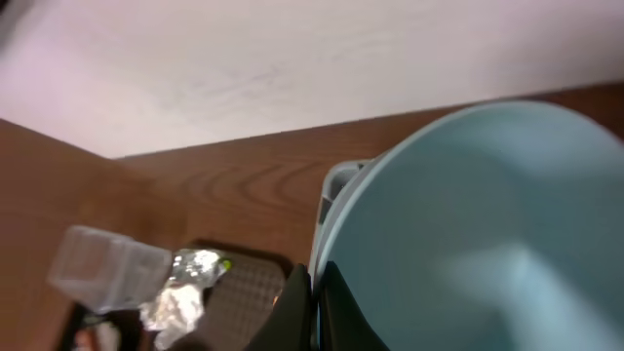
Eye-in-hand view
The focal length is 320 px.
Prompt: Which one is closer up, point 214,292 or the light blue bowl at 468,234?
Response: the light blue bowl at 468,234

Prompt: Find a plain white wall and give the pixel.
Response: 195,58

